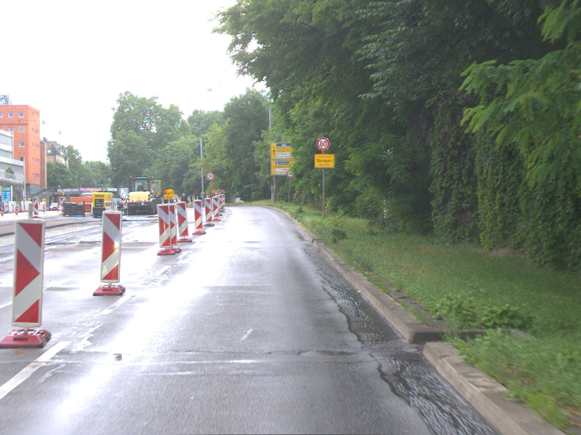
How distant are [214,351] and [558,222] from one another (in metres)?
11.1

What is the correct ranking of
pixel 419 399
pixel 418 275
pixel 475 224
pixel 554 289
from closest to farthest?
pixel 419 399 < pixel 554 289 < pixel 418 275 < pixel 475 224

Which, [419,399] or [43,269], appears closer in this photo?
[419,399]

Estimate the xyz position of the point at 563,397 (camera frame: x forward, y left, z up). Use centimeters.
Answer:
(828, -181, -119)

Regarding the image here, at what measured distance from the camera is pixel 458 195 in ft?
103

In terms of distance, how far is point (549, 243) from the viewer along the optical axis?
22.0 m

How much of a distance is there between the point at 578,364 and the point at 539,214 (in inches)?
537

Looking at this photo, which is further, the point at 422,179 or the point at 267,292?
the point at 422,179

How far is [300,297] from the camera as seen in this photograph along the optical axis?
1830cm

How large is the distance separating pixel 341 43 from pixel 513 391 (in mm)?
25694

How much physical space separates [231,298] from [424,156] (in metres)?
19.0

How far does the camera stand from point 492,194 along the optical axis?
27.5 meters

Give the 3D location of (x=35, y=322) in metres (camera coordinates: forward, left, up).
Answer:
(12.54, 2.58, -1.06)

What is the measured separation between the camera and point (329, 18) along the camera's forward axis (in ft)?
95.8

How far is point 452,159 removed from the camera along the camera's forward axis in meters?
31.6

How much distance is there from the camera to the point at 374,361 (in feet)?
37.0

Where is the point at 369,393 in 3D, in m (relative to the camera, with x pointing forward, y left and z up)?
(9.67, -0.61, -1.36)

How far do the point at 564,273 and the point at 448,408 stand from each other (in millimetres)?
13079

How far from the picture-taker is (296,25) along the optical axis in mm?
35956

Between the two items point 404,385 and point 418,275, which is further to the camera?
point 418,275

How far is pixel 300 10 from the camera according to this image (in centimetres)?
3187

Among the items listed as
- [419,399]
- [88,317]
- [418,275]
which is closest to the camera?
[419,399]

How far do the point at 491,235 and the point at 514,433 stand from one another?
2055 centimetres
